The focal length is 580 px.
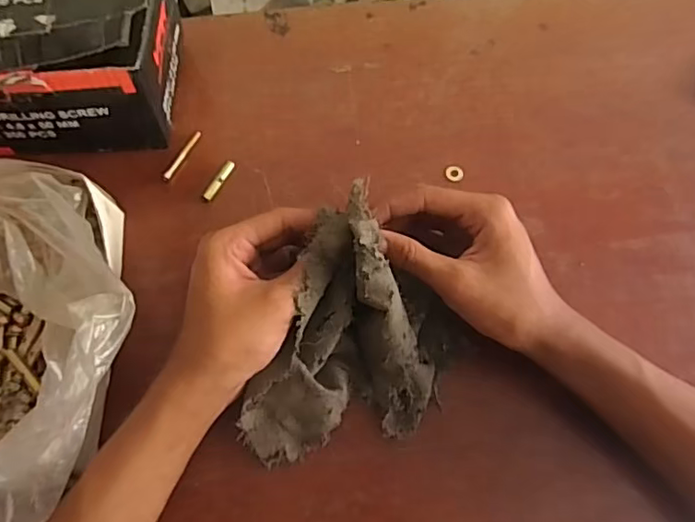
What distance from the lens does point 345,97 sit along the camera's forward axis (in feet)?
1.60

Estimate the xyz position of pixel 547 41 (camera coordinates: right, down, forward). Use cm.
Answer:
(17.6, -19.3, 51.0)

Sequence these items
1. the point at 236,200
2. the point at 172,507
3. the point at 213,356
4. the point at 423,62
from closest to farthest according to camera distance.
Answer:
1. the point at 213,356
2. the point at 172,507
3. the point at 236,200
4. the point at 423,62

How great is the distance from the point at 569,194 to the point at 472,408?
7.51 inches

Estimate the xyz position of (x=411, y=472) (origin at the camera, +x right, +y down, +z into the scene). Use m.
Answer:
(0.042, 0.137, 0.376)

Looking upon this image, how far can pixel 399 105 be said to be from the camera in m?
0.49

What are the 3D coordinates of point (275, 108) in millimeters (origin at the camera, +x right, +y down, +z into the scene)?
(-60, -126, 481)

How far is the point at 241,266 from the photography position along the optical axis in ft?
1.17

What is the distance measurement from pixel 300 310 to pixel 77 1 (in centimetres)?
26.2

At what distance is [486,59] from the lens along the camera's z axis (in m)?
0.51

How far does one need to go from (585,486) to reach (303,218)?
0.25 m

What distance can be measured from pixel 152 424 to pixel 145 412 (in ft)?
0.03

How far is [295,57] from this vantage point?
1.647 feet

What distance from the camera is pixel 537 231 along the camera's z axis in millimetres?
445

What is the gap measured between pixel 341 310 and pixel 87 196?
181 millimetres

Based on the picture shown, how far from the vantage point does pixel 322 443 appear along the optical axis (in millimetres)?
373

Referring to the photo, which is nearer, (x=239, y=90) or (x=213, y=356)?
(x=213, y=356)

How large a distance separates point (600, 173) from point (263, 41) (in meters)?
0.31

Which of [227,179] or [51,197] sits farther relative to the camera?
[227,179]

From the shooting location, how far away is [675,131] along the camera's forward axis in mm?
475

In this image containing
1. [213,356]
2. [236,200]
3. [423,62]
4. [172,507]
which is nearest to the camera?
[213,356]

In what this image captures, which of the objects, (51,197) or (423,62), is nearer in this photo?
(51,197)

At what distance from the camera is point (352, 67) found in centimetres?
50.0
